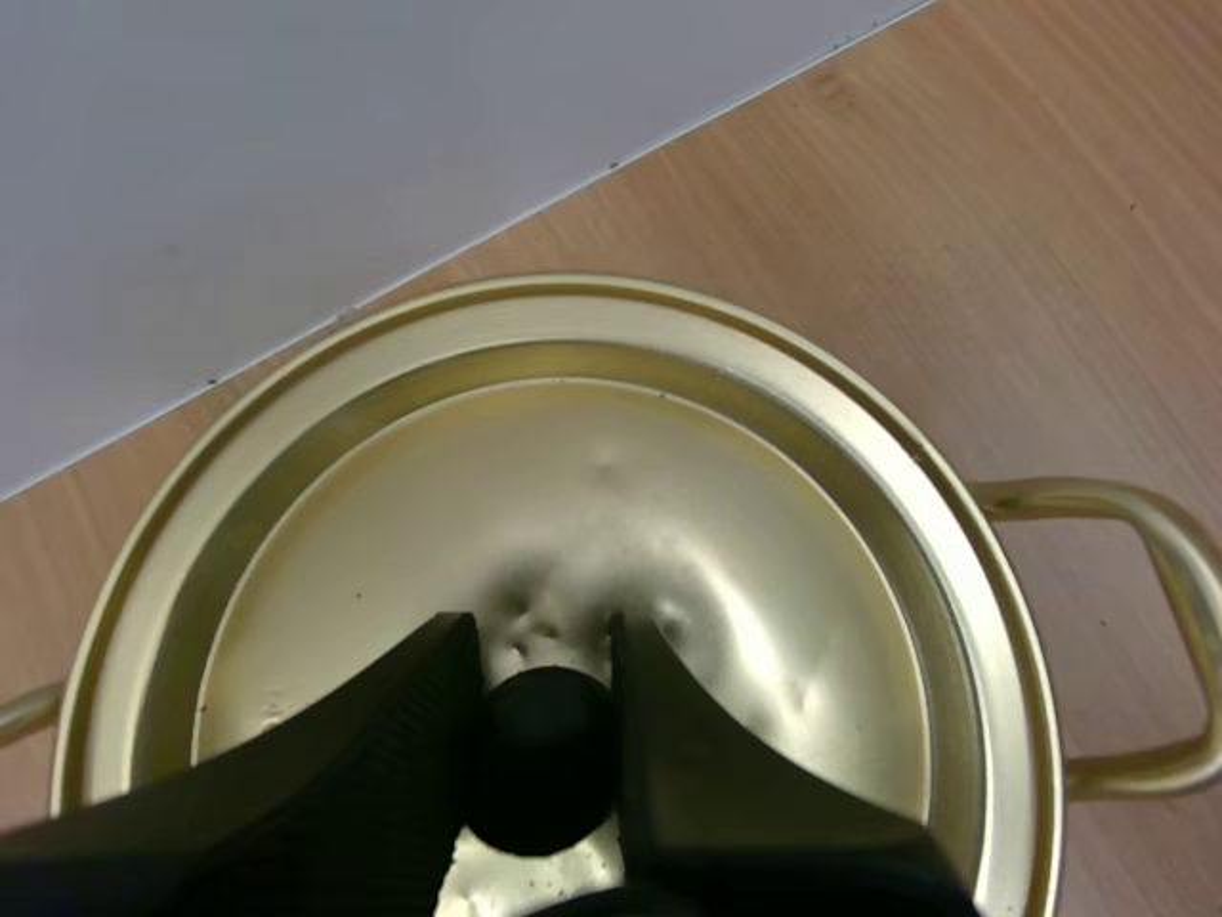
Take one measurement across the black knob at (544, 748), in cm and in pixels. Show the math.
True size ≈ 2.8 cm
Edge pixels: (536, 855), (552, 665)
Apparent size = √((552 - 536)² + (855 - 665)²) = 191 px
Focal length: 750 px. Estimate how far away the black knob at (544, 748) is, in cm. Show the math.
Depth = focal length · true size / apparent size = 750 · 2.8 / 191 = 11.0 cm
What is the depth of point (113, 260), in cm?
16.3
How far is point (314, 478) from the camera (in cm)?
14.2
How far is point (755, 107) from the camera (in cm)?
23.2
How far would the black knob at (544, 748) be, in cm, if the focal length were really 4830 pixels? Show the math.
Depth = focal length · true size / apparent size = 4830 · 2.8 / 191 = 70.8 cm
